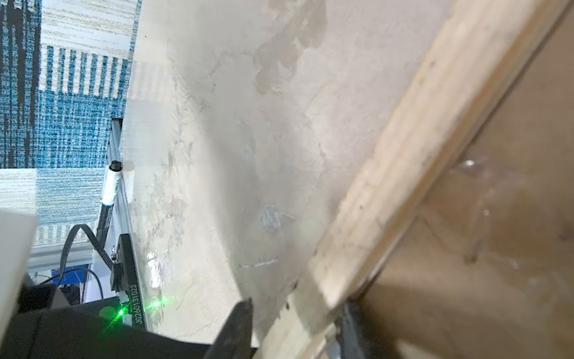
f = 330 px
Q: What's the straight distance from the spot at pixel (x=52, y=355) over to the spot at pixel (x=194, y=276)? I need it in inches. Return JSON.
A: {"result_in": 5.0}
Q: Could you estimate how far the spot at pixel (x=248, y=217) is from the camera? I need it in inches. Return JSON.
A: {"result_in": 7.1}
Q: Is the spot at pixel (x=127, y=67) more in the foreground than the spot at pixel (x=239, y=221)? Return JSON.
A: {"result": false}
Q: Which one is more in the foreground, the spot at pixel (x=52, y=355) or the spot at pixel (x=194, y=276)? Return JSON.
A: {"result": "spot at pixel (x=52, y=355)"}
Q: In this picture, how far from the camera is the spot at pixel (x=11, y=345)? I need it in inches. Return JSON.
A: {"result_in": 4.5}
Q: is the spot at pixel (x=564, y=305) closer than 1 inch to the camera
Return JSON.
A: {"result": false}
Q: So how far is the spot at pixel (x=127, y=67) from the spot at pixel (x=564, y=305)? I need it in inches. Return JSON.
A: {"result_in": 23.1}
